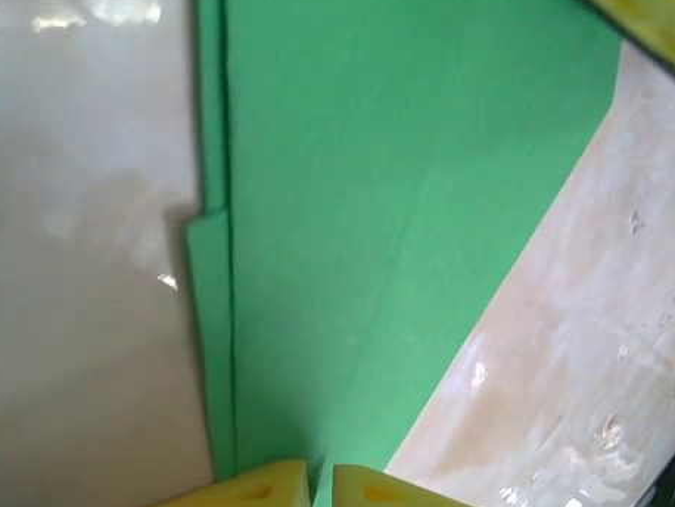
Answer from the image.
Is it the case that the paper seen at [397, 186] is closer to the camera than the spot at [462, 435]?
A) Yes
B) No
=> A
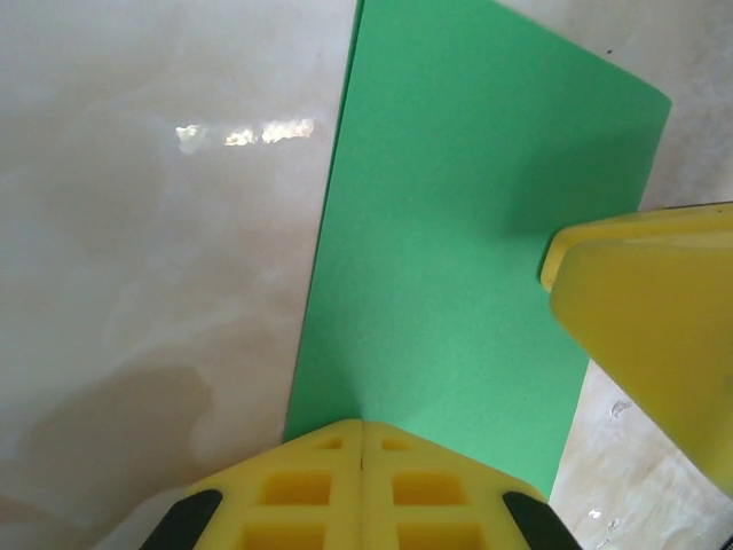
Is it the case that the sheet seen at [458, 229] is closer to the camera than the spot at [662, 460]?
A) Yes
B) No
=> A
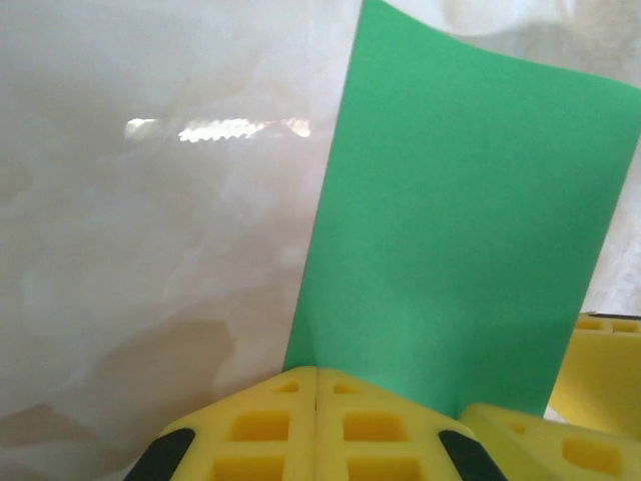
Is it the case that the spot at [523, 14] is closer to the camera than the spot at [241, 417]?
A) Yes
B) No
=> B
